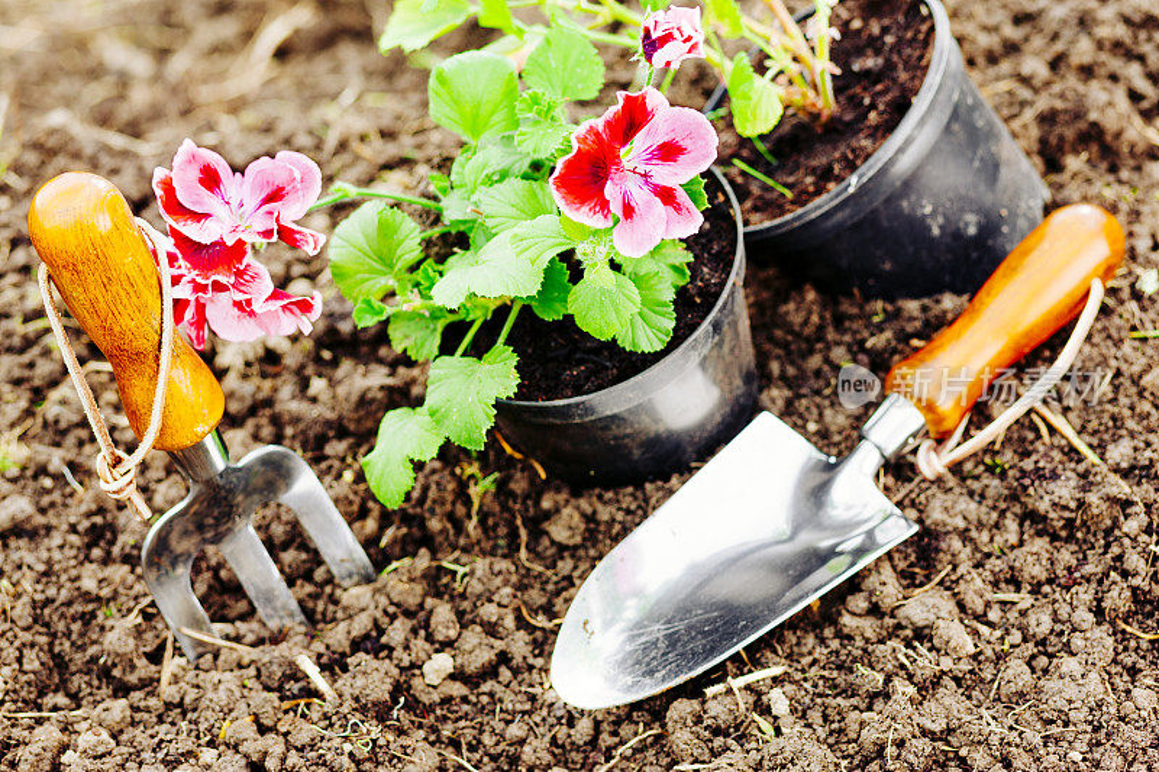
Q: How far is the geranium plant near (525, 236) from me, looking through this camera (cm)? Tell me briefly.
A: Approximately 54.9 cm.
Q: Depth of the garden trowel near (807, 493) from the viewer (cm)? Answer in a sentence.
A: I'd say 63.1 cm.
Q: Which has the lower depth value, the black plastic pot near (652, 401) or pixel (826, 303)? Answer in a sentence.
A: Pretty sure it's the black plastic pot near (652, 401).
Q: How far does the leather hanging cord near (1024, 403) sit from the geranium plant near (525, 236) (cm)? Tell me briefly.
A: Roughly 22.9 cm.
